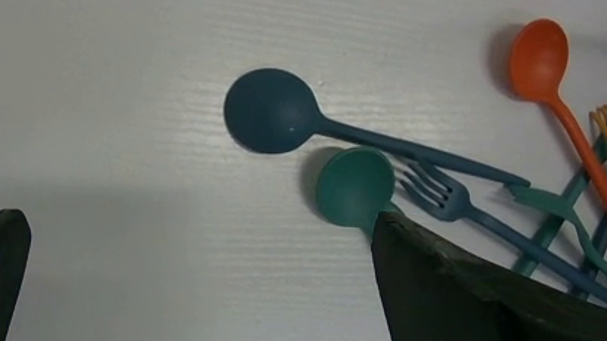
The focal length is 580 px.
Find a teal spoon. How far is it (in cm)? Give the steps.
Pixel: (356, 185)
Opposite edges: (342, 227), (371, 149)
Span in the image = √((371 − 342)² + (227 − 149)²) = 83 px
Actual span ≈ 4.1 cm
Depth = focal length × actual span / span in the image = 580 × 4.1 / 83 = 28.7 cm
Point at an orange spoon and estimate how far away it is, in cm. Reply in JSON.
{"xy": [541, 59], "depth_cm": 30.5}
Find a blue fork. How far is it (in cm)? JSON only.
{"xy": [437, 194], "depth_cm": 30.4}
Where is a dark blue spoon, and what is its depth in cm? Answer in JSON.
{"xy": [275, 111], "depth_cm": 27.7}
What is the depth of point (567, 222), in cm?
32.1
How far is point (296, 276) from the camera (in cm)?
29.0
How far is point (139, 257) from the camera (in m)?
0.274
